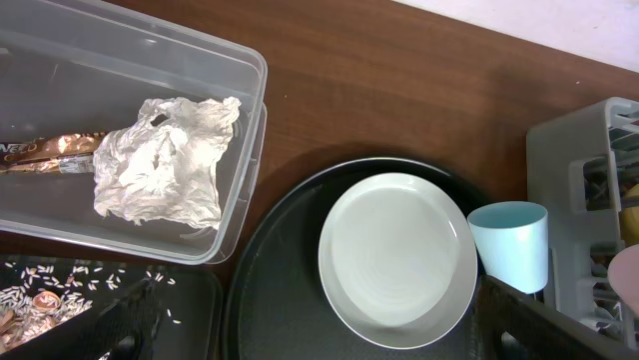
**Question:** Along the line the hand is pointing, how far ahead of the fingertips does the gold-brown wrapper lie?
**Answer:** Around 8.1 inches forward.

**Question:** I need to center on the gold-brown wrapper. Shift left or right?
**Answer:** Left.

